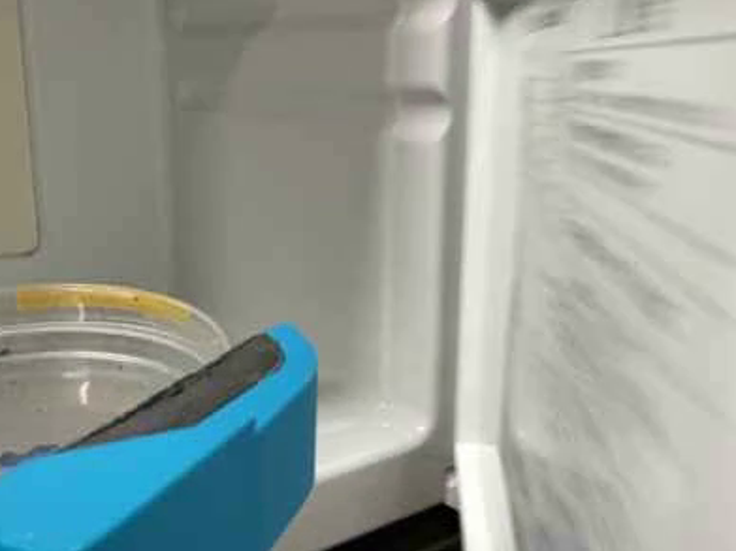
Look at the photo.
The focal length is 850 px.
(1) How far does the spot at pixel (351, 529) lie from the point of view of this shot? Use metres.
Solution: around 0.353 metres
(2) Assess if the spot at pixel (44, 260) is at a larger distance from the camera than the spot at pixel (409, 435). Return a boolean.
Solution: true
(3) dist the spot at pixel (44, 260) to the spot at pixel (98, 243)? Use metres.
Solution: around 0.033 metres
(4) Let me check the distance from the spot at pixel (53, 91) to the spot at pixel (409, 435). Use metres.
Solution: around 0.291 metres
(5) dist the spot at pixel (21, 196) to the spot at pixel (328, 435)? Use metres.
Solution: around 0.248 metres
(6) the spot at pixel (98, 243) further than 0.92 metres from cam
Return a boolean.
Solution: false
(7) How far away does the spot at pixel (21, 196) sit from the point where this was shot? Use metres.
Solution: around 0.491 metres
